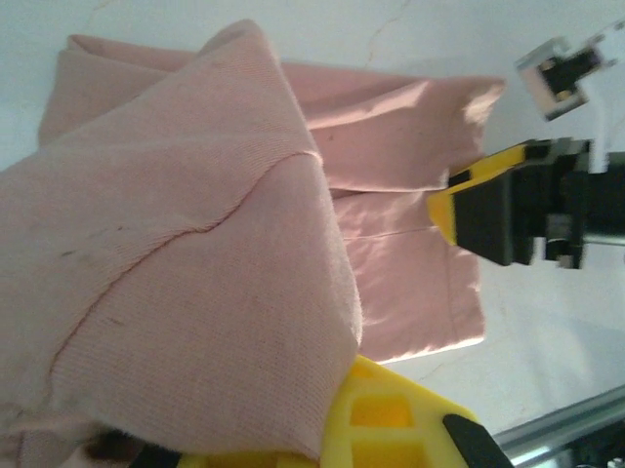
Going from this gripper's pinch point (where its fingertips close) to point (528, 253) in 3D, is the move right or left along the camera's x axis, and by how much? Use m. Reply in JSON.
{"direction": "right", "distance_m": 0.132}

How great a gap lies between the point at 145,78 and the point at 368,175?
16.8 centimetres

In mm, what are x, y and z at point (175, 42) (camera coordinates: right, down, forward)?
(-89, -123, 245)

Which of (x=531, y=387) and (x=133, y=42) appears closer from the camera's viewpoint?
(x=133, y=42)

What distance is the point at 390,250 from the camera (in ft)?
1.004

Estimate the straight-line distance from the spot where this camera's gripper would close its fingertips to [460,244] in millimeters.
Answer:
193

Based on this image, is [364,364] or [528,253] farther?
[528,253]

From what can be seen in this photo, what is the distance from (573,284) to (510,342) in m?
0.096

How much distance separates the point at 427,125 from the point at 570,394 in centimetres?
32.4

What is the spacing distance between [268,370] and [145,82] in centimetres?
23.5

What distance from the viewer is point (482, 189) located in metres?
0.232

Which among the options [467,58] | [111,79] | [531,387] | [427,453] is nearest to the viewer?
[427,453]

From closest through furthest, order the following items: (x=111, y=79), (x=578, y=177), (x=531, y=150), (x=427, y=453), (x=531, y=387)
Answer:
(x=427, y=453)
(x=578, y=177)
(x=111, y=79)
(x=531, y=150)
(x=531, y=387)

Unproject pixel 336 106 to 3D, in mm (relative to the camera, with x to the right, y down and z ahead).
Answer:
(17, -94, 286)

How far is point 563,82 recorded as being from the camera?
0.681 feet

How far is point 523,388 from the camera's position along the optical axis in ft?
1.230

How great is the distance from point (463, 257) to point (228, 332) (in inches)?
11.81

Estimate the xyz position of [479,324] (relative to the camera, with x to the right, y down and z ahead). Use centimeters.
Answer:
(15.0, 8.2, 34.3)

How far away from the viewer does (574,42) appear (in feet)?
1.188

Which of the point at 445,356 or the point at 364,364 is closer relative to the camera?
the point at 364,364

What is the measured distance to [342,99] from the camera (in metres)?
0.287

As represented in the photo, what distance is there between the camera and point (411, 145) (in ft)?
1.013

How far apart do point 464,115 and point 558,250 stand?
148 millimetres

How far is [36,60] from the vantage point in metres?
0.221

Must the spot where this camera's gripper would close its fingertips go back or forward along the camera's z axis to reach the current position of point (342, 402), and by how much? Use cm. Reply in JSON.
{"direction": "back", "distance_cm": 2.6}

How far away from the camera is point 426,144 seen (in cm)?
31.4

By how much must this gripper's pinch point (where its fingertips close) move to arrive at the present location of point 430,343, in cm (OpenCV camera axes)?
(9.8, 5.9, 23.4)
